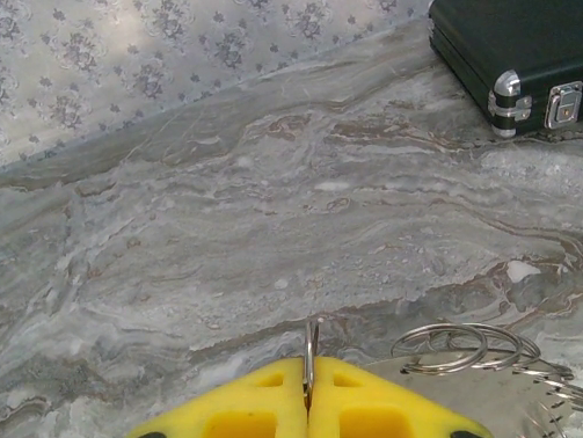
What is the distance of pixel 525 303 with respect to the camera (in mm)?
307

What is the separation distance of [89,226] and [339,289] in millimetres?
283

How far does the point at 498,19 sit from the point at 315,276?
0.308m

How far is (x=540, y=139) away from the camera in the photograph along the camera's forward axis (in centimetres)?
40.6

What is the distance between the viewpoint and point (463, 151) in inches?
16.52

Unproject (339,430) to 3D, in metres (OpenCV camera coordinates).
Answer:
(0.007, 0.031, 0.066)

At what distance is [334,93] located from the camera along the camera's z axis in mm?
536

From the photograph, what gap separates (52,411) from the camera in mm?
340

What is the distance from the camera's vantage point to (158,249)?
0.430 metres

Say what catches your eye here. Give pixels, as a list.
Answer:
- keyring (479,350)

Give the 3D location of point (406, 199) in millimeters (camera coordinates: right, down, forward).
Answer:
(100, -17, 396)

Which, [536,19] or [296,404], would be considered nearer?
[296,404]

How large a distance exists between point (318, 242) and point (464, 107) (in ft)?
0.716

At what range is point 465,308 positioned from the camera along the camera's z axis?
0.315 meters

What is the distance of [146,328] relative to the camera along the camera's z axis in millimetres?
371

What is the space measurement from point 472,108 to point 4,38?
53.3 cm

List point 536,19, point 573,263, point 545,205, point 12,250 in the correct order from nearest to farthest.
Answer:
point 573,263 < point 545,205 < point 536,19 < point 12,250

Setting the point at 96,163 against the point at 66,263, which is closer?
the point at 66,263
